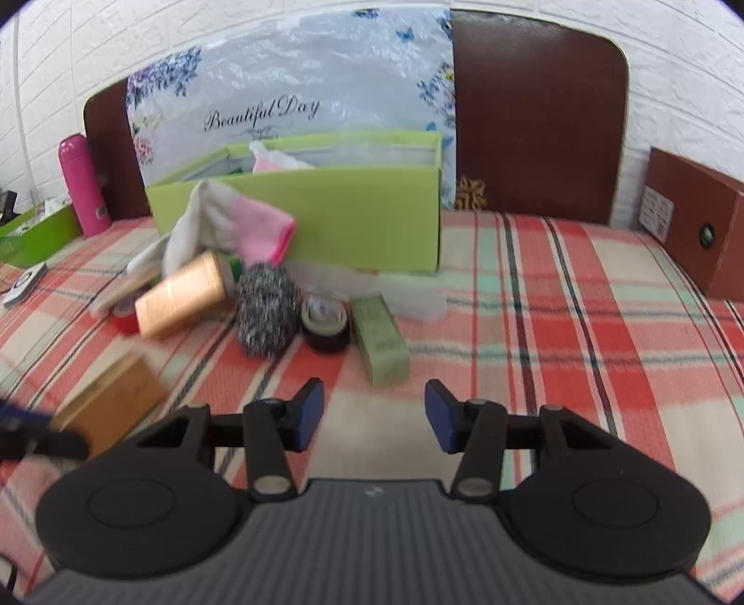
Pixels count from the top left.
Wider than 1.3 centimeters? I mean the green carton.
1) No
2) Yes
2
